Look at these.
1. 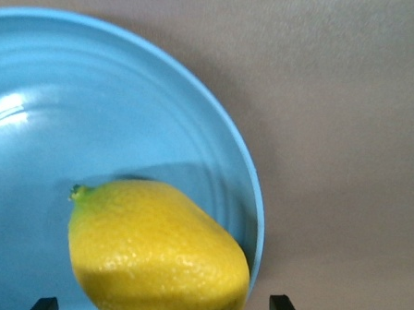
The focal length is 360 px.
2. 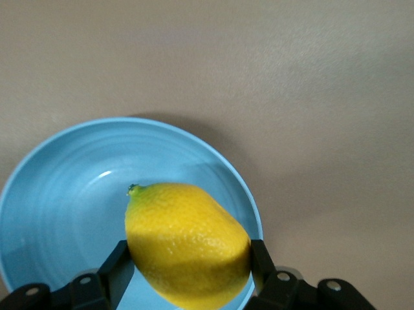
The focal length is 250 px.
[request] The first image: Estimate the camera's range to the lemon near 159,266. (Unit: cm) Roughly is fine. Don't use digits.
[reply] thirteen centimetres
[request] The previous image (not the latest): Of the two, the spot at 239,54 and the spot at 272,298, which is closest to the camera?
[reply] the spot at 272,298
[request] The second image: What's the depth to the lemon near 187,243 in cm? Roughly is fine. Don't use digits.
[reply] thirteen centimetres
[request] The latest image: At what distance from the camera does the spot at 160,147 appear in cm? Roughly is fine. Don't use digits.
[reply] eighteen centimetres
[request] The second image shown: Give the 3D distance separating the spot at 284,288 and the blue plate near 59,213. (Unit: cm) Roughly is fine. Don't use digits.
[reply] eighteen centimetres
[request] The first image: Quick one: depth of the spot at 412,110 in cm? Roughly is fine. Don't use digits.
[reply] eighteen centimetres
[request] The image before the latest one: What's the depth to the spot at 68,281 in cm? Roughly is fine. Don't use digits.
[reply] eighteen centimetres
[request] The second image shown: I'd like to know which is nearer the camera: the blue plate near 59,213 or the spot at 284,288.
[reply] the spot at 284,288
